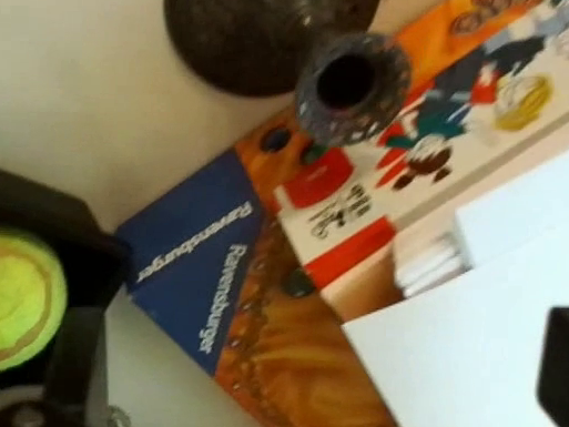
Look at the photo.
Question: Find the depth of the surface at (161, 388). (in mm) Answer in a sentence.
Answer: The distance from the camera to the surface at (161, 388) is 467 mm.

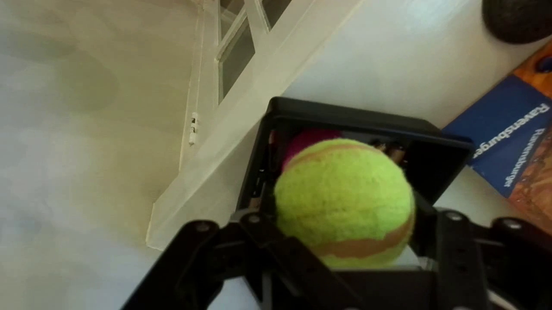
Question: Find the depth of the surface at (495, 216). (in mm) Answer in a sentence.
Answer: The distance from the camera to the surface at (495, 216) is 402 mm.

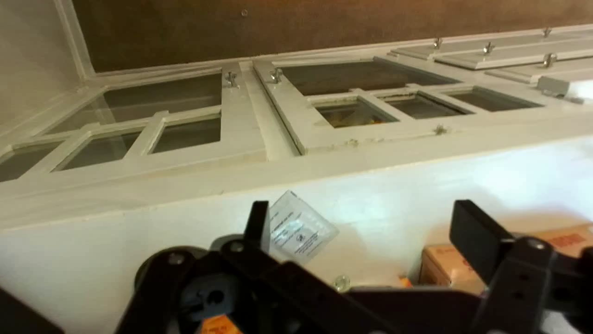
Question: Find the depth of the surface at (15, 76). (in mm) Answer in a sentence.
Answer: The distance from the camera to the surface at (15, 76) is 775 mm.

